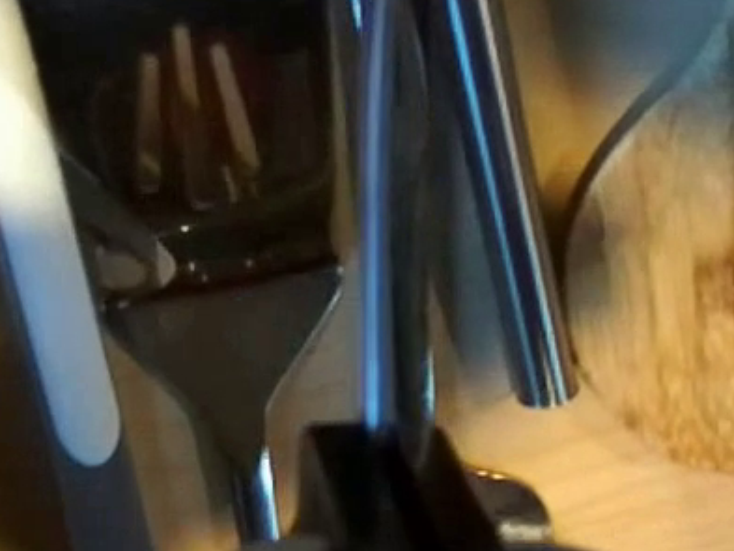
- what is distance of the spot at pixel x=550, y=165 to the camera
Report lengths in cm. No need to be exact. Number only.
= 30
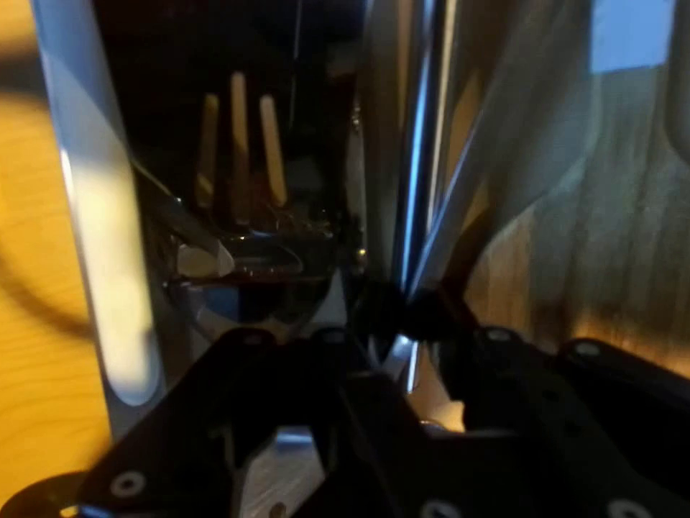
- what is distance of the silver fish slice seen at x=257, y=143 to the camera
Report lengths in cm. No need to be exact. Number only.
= 16
